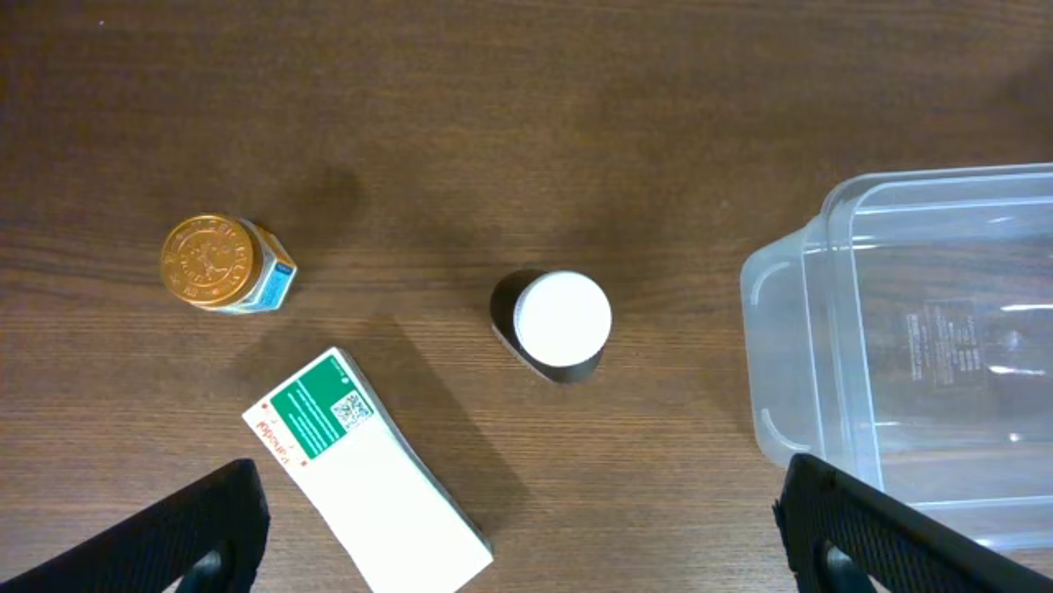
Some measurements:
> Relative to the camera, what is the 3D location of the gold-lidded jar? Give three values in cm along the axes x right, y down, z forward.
(-12.5, -1.2, 22.1)
